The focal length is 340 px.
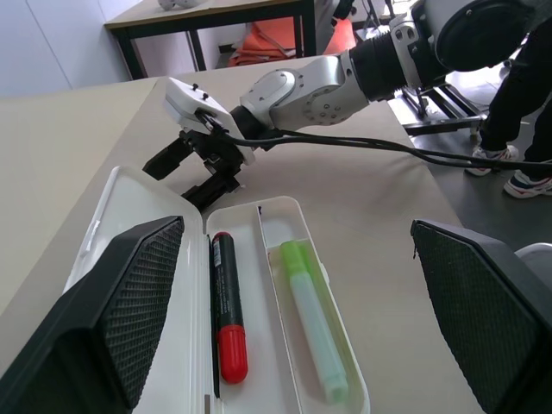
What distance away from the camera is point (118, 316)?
62 mm

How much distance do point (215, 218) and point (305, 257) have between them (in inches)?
4.07

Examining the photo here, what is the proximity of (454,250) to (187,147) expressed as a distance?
29.1cm

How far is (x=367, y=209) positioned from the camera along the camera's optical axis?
0.31 meters

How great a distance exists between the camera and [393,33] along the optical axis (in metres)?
0.28

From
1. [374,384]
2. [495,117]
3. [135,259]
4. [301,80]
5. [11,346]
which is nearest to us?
[135,259]

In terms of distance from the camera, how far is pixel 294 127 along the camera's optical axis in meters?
0.35

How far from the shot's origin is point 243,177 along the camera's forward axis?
37.9 cm

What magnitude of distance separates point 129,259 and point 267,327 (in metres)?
0.18

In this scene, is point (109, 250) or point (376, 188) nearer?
point (109, 250)

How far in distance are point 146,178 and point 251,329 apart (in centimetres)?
13.9

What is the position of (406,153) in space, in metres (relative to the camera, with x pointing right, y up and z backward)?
(0.147, 0.063, -0.374)

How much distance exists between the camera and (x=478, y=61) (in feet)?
0.85

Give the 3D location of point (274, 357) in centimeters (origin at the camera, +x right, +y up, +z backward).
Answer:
(0.0, -9.7, -21.8)

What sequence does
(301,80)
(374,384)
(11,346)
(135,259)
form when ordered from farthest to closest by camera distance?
(301,80), (11,346), (374,384), (135,259)

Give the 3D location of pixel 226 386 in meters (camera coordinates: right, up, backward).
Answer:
(-0.030, -0.111, -0.208)

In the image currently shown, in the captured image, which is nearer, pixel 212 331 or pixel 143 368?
pixel 143 368

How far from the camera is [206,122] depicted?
28.0 cm

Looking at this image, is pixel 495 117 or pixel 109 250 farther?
pixel 495 117

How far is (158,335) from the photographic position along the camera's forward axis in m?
0.08

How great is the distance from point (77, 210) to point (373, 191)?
0.33 m

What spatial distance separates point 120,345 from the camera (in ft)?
0.20

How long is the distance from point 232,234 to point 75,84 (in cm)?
85.5
